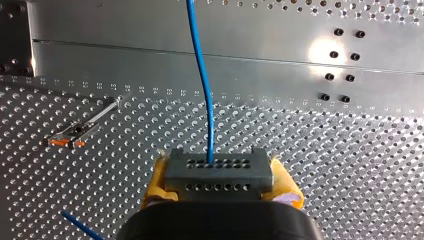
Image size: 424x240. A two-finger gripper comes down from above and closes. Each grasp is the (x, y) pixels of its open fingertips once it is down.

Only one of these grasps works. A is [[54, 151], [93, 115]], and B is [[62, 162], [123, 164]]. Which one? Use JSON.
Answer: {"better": "A", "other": "misses"}

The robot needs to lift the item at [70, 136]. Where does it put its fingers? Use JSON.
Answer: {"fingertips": [[72, 118], [76, 148]]}

